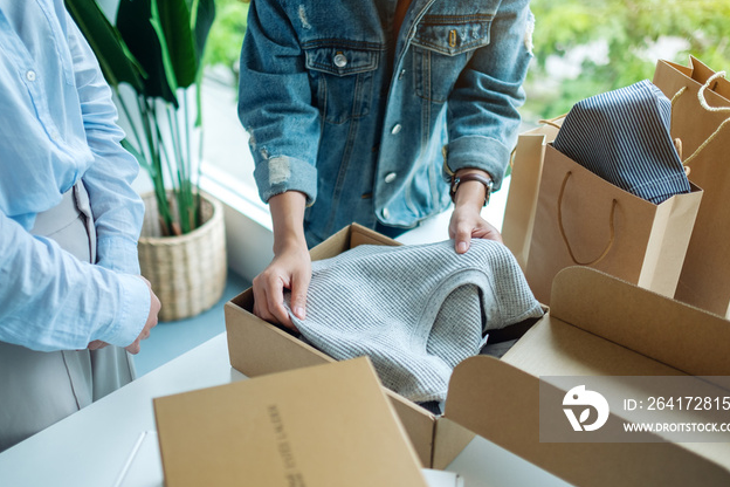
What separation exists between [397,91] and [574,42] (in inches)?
70.3

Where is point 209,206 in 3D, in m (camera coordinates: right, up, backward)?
(-0.56, 0.13, -2.27)

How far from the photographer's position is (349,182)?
123cm

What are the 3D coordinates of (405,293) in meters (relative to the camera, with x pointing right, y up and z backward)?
(0.05, -0.06, -0.81)

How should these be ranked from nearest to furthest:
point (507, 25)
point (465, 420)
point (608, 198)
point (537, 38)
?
point (465, 420) → point (608, 198) → point (507, 25) → point (537, 38)

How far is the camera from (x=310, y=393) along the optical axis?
494 millimetres

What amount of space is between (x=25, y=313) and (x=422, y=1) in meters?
0.74

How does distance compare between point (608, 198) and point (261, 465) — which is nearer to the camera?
point (261, 465)

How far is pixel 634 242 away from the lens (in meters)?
0.80

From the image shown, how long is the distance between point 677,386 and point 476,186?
1.48ft

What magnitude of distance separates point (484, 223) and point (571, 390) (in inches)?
14.6

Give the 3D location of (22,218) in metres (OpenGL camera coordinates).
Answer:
(-0.42, 0.03, -0.77)

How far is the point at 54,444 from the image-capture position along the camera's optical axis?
74 cm

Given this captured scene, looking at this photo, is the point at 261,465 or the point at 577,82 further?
the point at 577,82

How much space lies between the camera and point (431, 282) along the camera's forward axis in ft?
2.62

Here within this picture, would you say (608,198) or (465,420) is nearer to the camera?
(465,420)

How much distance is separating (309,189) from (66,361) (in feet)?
1.43

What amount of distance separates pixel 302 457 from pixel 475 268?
16.0 inches

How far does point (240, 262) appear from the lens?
8.20ft

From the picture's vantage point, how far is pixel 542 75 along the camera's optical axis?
2.78 metres

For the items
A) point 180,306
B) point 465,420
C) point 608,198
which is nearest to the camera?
point 465,420

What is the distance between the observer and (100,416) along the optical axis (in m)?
0.77

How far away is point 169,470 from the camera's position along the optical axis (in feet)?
1.46
